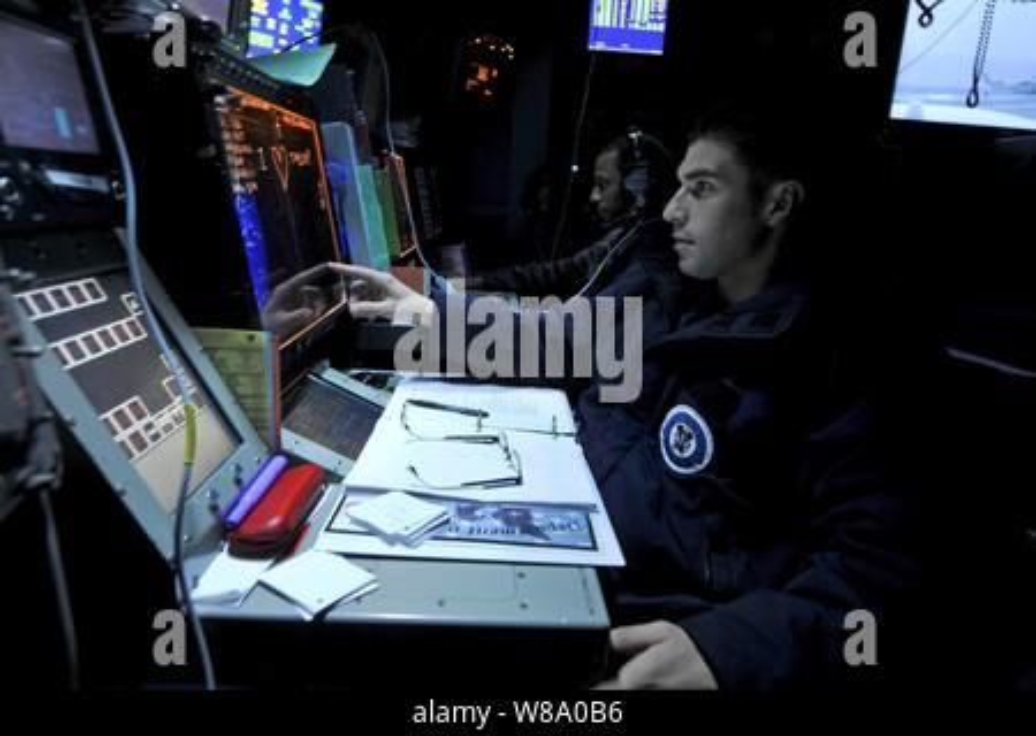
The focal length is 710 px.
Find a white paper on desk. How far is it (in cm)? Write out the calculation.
Location: (489, 537)
Endpoints: (321, 532), (618, 541)
Span in pixels = sqrt((618 - 321)**2 + (541 - 532)**2) = 297 px
Real span ~ 27.9 cm
Depth = focal length * real span / span in pixels = 710 * 27.9 / 297 = 66.7 cm
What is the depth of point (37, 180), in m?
0.570
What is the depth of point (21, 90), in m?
0.569
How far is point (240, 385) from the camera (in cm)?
74.4
